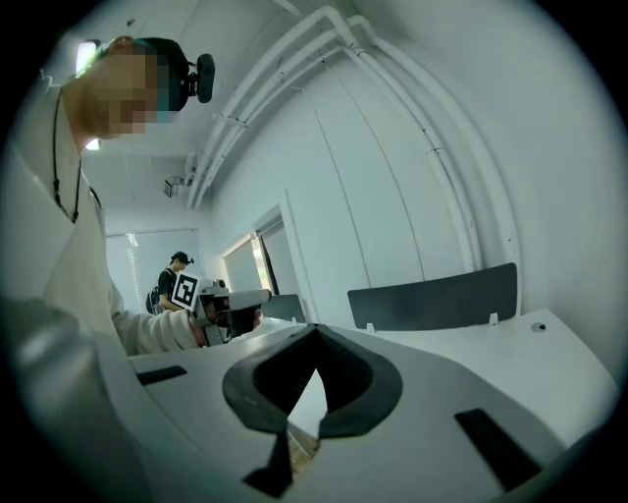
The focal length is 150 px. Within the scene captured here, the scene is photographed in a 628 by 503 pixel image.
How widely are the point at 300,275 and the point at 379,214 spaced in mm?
726

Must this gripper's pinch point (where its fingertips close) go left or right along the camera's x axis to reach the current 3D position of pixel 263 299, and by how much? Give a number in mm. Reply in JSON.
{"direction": "left", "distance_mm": 92}

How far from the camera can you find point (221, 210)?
2163mm

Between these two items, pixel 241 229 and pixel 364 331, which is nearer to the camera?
pixel 364 331

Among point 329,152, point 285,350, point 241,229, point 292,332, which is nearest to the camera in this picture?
point 285,350

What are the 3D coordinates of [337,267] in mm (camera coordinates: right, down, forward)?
(141, 108, 981)

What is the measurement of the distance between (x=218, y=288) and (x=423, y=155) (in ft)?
3.32

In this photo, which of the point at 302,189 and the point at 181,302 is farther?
the point at 302,189

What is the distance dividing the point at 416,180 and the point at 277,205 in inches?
43.20

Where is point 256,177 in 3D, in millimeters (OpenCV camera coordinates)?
(-647, -809, 1454)

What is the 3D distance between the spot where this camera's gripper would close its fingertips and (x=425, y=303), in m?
0.71

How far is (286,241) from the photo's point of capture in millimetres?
1592

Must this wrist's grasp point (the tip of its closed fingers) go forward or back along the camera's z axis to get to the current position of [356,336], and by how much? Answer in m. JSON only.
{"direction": "back", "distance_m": 0.019}

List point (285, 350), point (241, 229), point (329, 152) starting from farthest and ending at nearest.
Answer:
point (241, 229), point (329, 152), point (285, 350)

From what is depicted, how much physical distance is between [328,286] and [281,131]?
1475 mm

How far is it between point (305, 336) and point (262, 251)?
185.6cm

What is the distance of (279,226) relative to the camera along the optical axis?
1620 mm

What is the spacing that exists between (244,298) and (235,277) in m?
2.46

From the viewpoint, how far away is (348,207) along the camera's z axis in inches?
34.95

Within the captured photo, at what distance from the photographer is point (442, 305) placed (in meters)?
0.52

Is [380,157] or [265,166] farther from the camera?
[265,166]

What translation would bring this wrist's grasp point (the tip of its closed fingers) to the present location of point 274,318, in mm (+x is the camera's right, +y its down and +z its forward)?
(-400, 603, 1239)

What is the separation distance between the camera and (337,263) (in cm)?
97.8

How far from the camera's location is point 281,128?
117.5 centimetres

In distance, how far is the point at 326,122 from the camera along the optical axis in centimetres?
89.5

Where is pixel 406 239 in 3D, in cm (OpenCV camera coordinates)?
(47.7, -6.5, 70.8)

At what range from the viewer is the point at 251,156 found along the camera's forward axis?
1.50m
